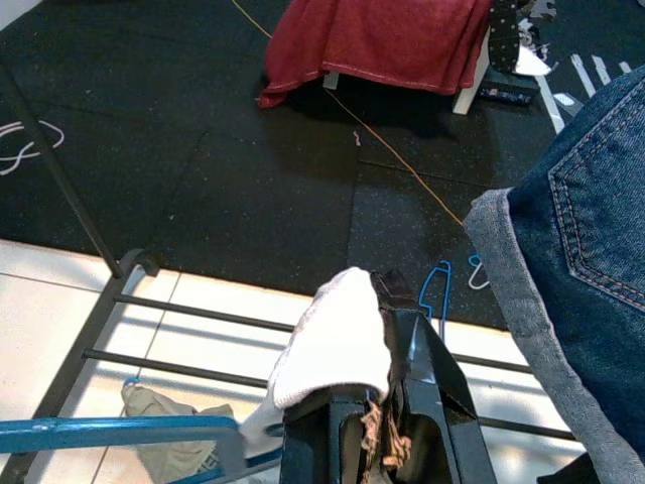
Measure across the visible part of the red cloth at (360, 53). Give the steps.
Real size: about 62.3 cm
Opposite edges: (266, 53), (479, 53)
Apparent size = 479 - 266 = 213 px
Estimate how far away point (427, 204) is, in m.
1.143
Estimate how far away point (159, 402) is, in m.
0.638
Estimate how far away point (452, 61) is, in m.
1.085
